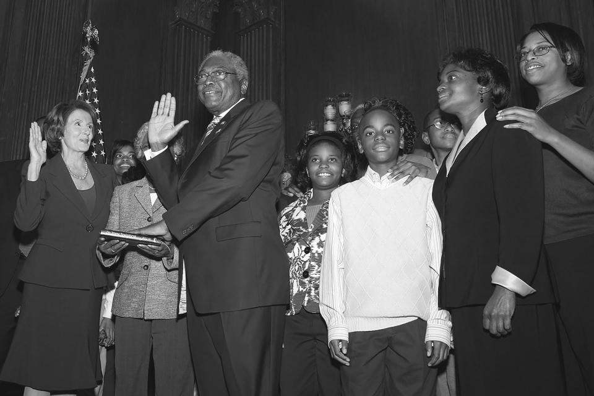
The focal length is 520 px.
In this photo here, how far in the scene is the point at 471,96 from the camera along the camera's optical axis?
2.21 metres

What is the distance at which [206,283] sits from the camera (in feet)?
6.34

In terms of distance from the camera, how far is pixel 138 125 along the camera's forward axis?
16.1ft

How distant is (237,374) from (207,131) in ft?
3.43

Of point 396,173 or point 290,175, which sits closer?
point 396,173

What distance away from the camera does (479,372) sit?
67.9 inches

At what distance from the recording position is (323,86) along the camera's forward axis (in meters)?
5.02

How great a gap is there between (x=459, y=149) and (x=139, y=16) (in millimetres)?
4173

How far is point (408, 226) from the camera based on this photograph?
85.7 inches

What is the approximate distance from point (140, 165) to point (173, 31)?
2.79 m

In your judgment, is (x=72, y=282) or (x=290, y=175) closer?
(x=72, y=282)

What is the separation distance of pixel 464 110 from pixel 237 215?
106 centimetres

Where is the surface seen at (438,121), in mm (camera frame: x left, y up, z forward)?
(-819, 443, 3031)

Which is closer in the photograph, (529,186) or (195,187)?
(529,186)

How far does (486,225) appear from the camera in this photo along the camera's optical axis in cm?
180

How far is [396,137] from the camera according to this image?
2451 millimetres

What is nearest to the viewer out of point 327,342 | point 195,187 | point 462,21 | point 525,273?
point 525,273

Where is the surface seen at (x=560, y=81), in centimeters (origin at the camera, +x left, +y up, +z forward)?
(-113, 50, 224)

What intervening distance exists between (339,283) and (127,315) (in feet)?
3.52

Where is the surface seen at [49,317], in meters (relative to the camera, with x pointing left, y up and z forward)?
(1.21, -0.58, 2.55)

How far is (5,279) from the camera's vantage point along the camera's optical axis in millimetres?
3172

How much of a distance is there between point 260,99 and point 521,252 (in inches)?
158

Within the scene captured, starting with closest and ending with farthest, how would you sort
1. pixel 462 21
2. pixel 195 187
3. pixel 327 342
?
pixel 195 187
pixel 327 342
pixel 462 21
